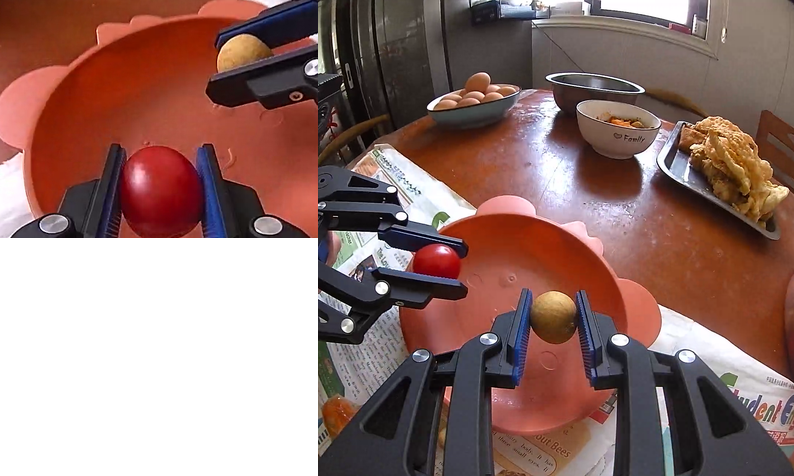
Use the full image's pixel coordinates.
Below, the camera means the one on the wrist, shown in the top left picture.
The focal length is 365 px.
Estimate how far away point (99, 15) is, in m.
0.241
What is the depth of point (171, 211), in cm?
9.6
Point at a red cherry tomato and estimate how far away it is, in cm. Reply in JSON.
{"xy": [161, 193], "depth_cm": 9.8}
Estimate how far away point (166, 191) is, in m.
0.098
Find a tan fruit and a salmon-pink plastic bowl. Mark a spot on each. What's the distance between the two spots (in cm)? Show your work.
Tan fruit: pixel (241, 54), depth ≈ 15.1 cm
Salmon-pink plastic bowl: pixel (101, 131), depth ≈ 16.4 cm
Gap in the image plane ≈ 7.0 cm
Depth gap = 16.4 − 15.1 = 1.3 cm
Straight-line distance = √(gap in the image plane² + depth gap²) = √(7.0² + 1.3²) = 7.1 cm
